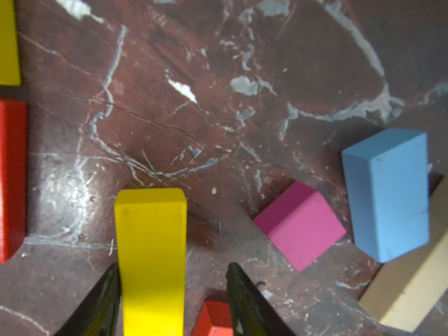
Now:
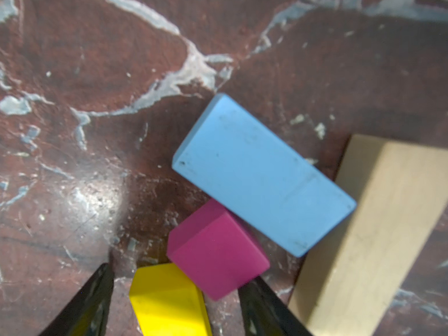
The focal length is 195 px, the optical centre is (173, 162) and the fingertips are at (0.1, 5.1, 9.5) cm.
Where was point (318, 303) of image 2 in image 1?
[392, 307]
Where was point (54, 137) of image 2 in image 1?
[262, 122]
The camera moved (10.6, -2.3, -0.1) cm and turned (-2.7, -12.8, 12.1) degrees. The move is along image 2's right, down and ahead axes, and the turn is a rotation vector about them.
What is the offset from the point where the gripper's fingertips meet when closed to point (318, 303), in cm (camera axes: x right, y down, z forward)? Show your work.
Match in image 1: (392, 307)
Lens distortion: small
Without the rotation = (392, 307) rotated by (2.7, 12.8, -12.1) degrees = (554, 275)
Disparity in x = 554 − 318 = 236 px
Pixels from centre = 554 − 173 = 381 px
Depth = (focal length × move right − pixels from centre × move ahead) ÷ disparity = (195 × 10.6 − 381 × (-0.1)) ÷ 236 = (2067 − (-38.1)) ÷ 236 = 2105.1 ÷ 236 = 8.9 cm
Right of the camera ≈ 6.7 cm
Down from the camera ≈ 6.1 cm
Offset = (right, down, depth) − fingertips = (6.7, 6.1, 8.9) − (0.1, 5.1, 9.5) = (6.6, 1.0, -0.6) cm
Between the fingers? no
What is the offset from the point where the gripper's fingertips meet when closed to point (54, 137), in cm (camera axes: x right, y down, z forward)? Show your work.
Match in image 1: (262, 122)
Lens distortion: small
Without the rotation = (262, 122) rotated by (2.7, 12.8, -12.1) degrees = (309, 80)
Disparity in x = 309 − 54 = 255 px
Pixels from centre = 309 − 173 = 136 px
Depth = (focal length × move right − pixels from centre × move ahead) ÷ disparity = (195 × 10.6 − 136 × (-0.1)) ÷ 255 = (2067 − (-13.6)) ÷ 255 = 2080.6 ÷ 255 = 8.2 cm
Right of the camera = (x − centre x) × depth ÷ focal length = (54 − 173) × 8.2 ÷ 195 = -5.0 cm
Down from the camera = (y − centre y) × depth ÷ focal length = (137 − 162) × 8.2 ÷ 195 = -1.1 cm
Offset = (right, down, depth) − fingertips = (-5.0, -1.1, 8.2) − (0.1, 5.1, 9.5) = (-5.1, -6.2, -1.3) cm
Between the fingers? no
